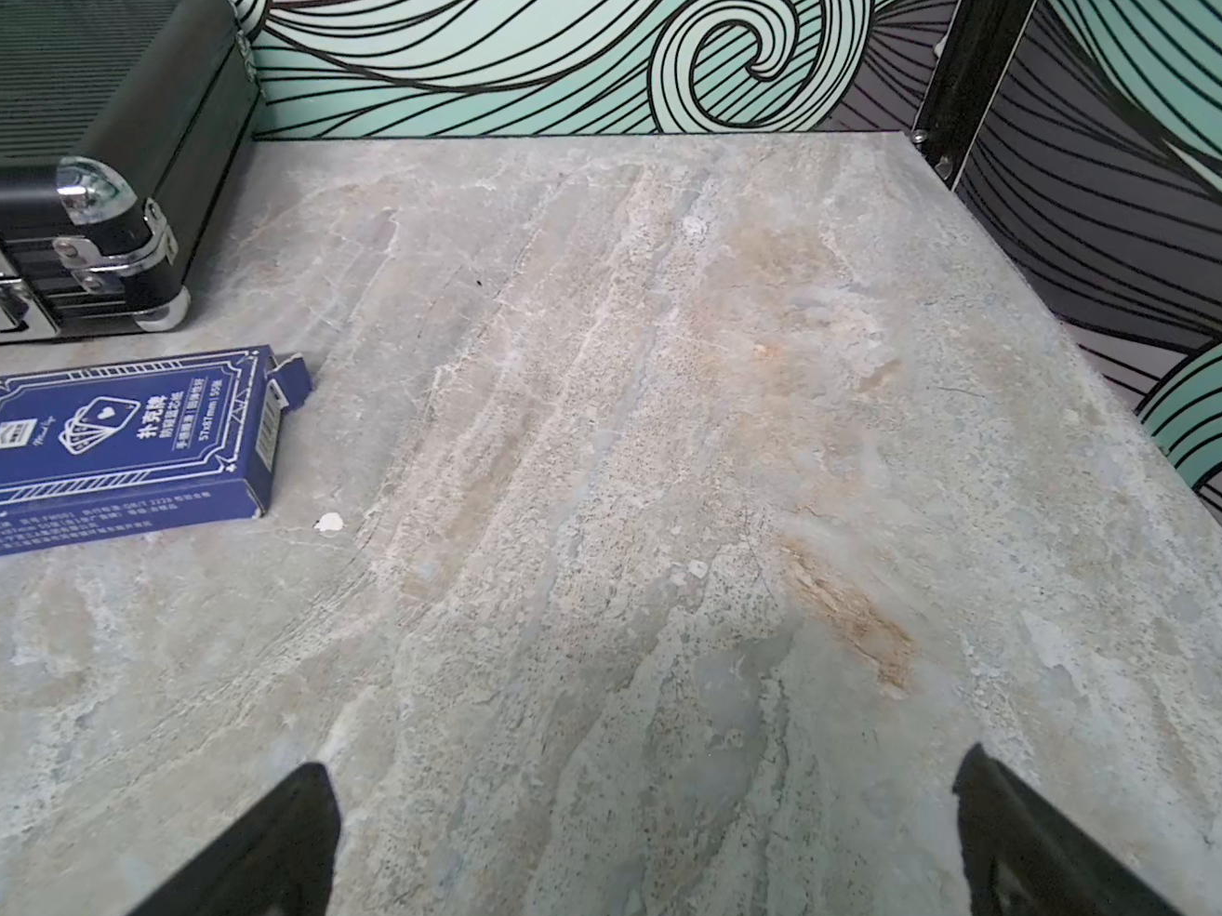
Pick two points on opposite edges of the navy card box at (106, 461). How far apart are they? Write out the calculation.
Real size ≈ 6.0 cm
Opposite edges: (95, 366), (115, 537)
Apparent size = sqrt((115 - 95)^2 + (537 - 366)^2) = 172 px
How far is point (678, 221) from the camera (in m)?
0.34
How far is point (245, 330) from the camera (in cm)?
26.2
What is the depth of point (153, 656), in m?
0.18
